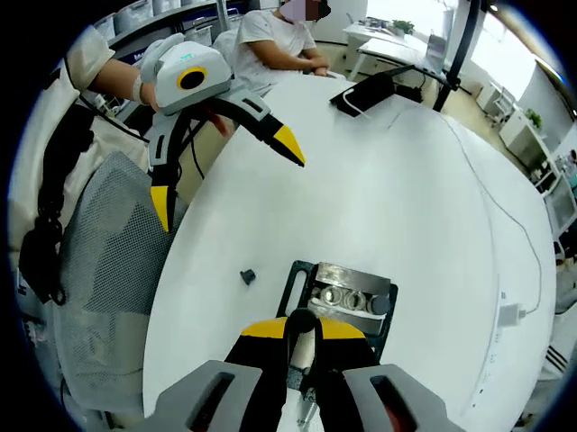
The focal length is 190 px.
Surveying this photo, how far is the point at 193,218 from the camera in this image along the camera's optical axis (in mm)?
256

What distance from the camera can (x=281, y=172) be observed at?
28.1 cm

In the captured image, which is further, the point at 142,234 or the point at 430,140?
the point at 430,140

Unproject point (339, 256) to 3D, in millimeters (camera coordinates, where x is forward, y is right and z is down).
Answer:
(232, 51, 35)

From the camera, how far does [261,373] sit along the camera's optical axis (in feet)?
0.16

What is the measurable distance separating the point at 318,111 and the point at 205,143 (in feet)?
4.58

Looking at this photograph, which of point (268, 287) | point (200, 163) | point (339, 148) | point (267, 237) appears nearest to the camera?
point (268, 287)

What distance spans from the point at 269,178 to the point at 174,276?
20.1 centimetres

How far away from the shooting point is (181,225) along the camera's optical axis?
25.3cm

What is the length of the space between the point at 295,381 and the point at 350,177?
0.28 meters

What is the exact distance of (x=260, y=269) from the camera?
0.745 feet

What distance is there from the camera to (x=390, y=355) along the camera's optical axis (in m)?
0.18

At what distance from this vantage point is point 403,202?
25.8 centimetres

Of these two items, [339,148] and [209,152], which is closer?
[339,148]

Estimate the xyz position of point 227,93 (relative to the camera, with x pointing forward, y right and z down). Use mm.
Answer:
(161, -77, -148)

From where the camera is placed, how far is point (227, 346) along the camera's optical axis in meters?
0.19

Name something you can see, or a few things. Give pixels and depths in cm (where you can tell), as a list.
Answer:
- stopper (248,274): 21.3 cm
- mesh chair (100,269)

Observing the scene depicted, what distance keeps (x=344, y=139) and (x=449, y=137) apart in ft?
1.00
